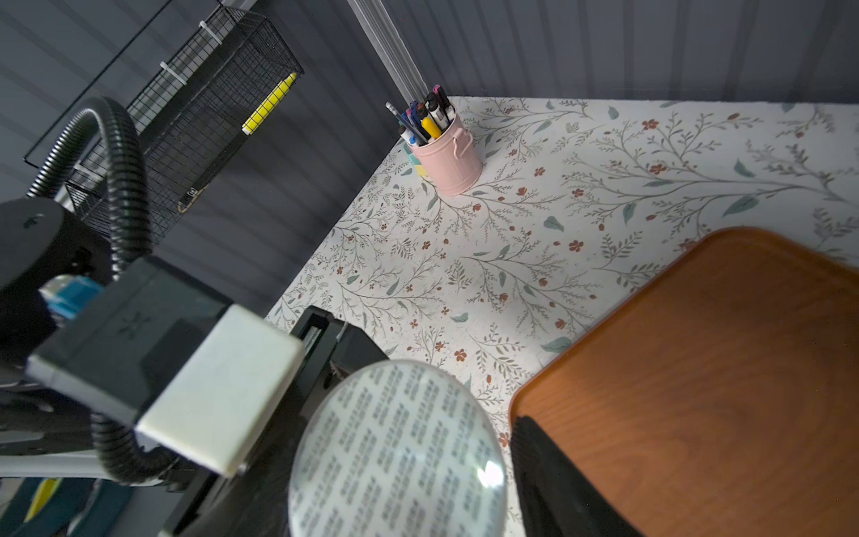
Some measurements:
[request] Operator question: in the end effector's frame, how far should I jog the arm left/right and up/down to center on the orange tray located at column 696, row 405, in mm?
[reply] 242 mm right; 131 mm down.
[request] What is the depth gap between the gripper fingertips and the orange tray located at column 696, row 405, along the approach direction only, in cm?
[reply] Roughly 12 cm.
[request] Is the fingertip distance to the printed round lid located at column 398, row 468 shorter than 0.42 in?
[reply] Nope.
